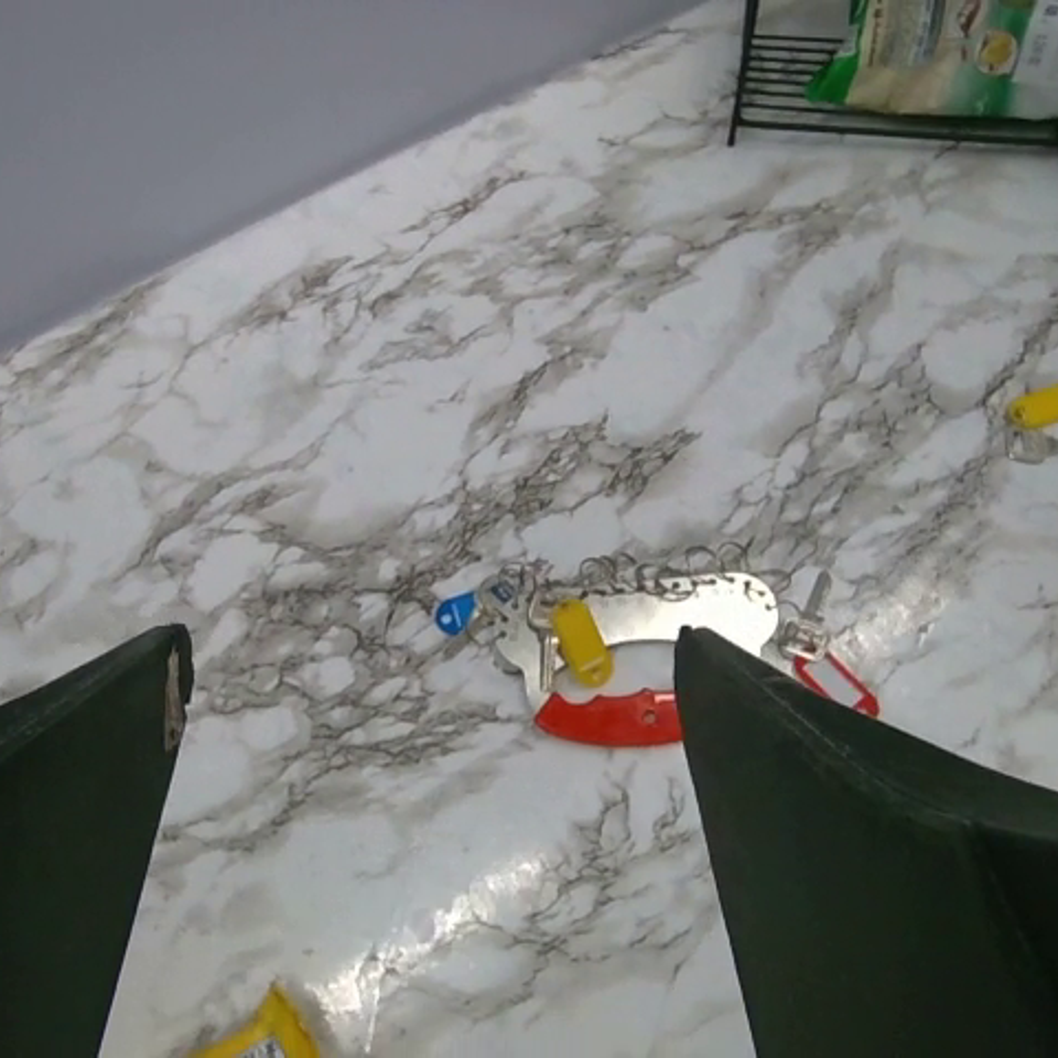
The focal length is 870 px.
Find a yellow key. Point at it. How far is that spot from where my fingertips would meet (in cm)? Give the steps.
Where the fingertips would meet: at (429, 648), depth: about 14.9 cm
Yellow key: at (585, 651), depth: about 45.7 cm
Forward = object depth - fingertip depth = 45.7 - 14.9 = 30.8 cm
Right of the fingertips: about 6.9 cm
Down from the fingertips: about 4.0 cm
Distance = sqrt(forward^2 + right^2 + down^2) = sqrt(30.8^2 + 6.9^2 + 4.0^2) = 31.8 cm
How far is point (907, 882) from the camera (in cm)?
7.3
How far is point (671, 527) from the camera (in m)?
0.494
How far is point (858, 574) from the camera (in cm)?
46.8
